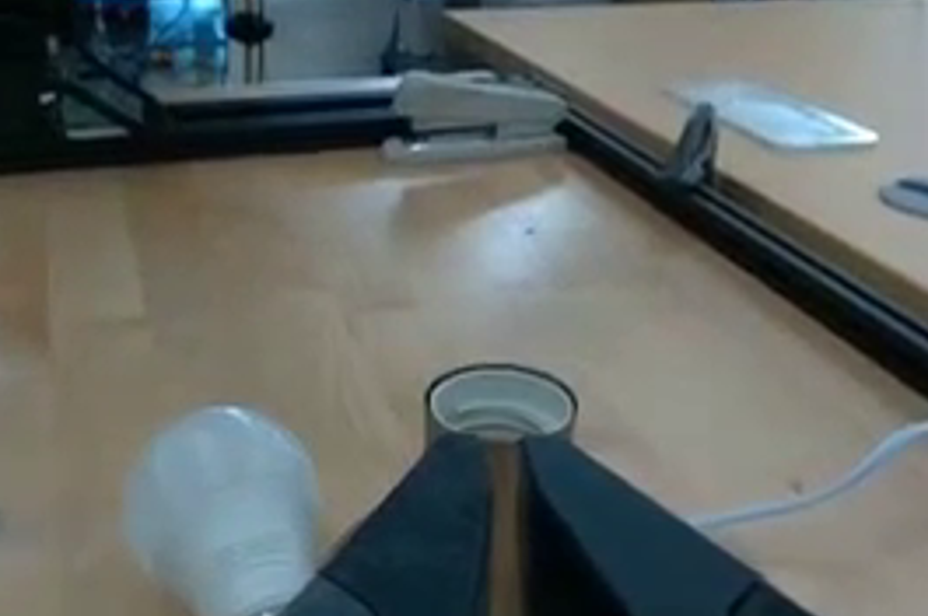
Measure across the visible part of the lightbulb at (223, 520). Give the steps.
Real size ≈ 5.5 cm
Edges: (157, 577), (303, 452)
Size in the image = √((303 − 157)² + (577 − 452)²) = 192 px
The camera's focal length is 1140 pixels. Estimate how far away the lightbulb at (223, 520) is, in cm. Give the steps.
Depth = focal length × real size / size in the image = 1140 × 5.5 / 192 = 32.7 cm
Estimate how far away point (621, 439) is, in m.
0.43
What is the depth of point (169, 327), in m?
0.52
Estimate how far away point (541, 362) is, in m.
0.49
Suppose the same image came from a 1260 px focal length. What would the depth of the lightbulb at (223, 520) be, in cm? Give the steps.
Depth = focal length × real size / size in the image = 1260 × 5.5 / 192 = 36.1 cm
